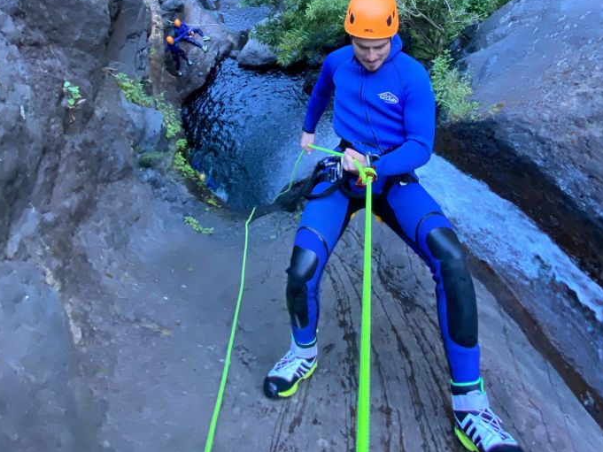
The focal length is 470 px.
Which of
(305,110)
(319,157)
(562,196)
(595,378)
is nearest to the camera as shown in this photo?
(595,378)

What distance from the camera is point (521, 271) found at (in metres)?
3.80

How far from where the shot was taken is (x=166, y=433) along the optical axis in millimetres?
2263

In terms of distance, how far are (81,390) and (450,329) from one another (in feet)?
5.96

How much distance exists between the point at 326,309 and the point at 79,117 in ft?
7.94

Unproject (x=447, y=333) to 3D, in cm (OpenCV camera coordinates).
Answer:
(71, 52, 225)

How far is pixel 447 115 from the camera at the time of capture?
5313mm

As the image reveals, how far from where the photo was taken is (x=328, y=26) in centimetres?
703

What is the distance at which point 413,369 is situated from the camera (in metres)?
2.71

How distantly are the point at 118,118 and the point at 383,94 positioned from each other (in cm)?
267

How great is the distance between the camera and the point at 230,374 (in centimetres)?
266

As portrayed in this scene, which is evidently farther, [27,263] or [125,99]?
[125,99]

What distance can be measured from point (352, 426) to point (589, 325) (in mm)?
2135

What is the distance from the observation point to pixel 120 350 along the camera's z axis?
260cm

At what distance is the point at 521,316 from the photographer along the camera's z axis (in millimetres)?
3406

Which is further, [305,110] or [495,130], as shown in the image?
[305,110]

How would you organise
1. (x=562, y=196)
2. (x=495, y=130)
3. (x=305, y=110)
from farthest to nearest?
1. (x=305, y=110)
2. (x=495, y=130)
3. (x=562, y=196)

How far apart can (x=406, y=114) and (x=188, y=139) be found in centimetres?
571

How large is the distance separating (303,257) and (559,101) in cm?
330

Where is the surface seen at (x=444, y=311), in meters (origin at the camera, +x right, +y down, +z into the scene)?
(0.70, 0.42, 2.26)

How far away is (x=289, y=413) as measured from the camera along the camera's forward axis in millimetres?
2446

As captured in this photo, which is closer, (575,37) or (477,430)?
(477,430)

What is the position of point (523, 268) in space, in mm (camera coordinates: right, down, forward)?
(1840, 352, 3816)
